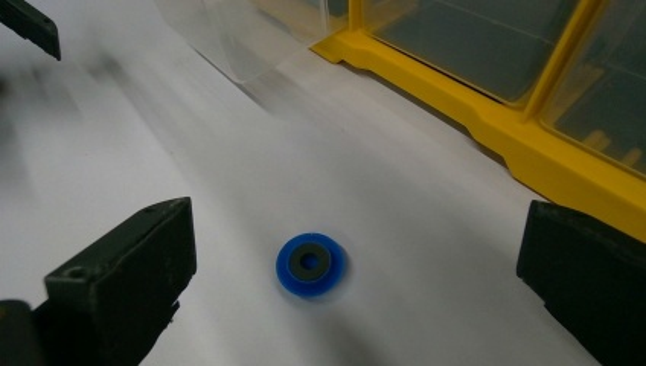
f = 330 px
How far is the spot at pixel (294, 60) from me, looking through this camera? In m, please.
0.249 m.
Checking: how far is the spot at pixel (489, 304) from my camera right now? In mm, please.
133 mm.
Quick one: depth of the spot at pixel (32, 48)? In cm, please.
30.2 cm.
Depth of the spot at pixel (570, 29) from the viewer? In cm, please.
12.2 cm.
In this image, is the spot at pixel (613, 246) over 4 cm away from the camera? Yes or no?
Yes.
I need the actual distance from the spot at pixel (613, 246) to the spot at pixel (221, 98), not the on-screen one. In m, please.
0.220 m.
